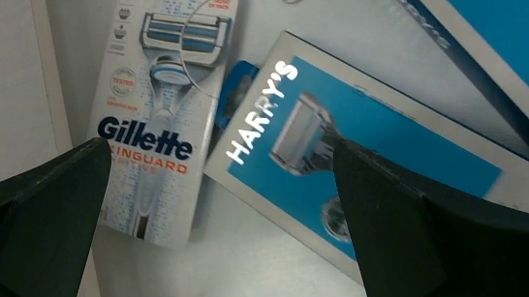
The distance from the fingertips to the white Gillette Skinguard pack at pixel (167, 51) is 6.2 inches.
